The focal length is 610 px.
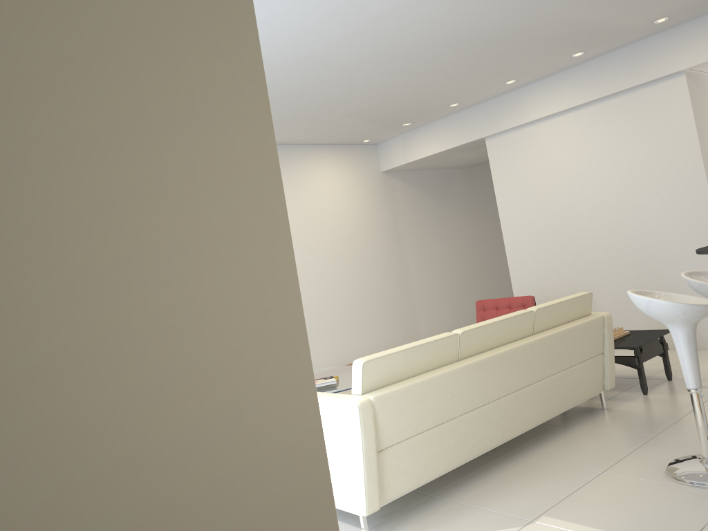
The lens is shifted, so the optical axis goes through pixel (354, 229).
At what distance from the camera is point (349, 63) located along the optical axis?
5464 mm

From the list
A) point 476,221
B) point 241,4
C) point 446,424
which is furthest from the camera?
point 476,221

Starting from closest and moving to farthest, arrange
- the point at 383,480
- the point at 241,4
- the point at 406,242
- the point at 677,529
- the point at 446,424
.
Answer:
the point at 241,4 → the point at 677,529 → the point at 383,480 → the point at 446,424 → the point at 406,242

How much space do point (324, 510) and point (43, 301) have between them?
589 millimetres

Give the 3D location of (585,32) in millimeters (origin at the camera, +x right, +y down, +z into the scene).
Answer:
(2156, -1833, 5690)

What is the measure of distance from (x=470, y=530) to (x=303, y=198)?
575cm

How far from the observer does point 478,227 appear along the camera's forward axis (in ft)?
34.8

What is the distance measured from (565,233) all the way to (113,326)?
22.6 feet

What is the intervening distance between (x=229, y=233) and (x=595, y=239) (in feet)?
21.5

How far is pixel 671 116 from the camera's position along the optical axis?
6.16 meters

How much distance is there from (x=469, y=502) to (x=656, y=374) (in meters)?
2.94

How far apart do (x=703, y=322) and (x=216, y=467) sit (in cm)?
637

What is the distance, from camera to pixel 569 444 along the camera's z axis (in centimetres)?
408

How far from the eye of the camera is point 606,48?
20.8ft

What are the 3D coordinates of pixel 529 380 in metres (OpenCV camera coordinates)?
(1.15, 0.99, 4.02)

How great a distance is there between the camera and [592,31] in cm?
571

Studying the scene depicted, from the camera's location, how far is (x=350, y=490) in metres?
3.16

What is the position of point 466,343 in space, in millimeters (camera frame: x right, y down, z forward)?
(683, 697, 3722)

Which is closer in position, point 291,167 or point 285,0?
point 285,0

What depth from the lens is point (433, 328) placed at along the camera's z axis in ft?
31.3

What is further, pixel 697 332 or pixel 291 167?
pixel 291 167

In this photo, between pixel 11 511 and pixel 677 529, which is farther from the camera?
pixel 677 529

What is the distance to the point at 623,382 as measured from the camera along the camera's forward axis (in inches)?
214
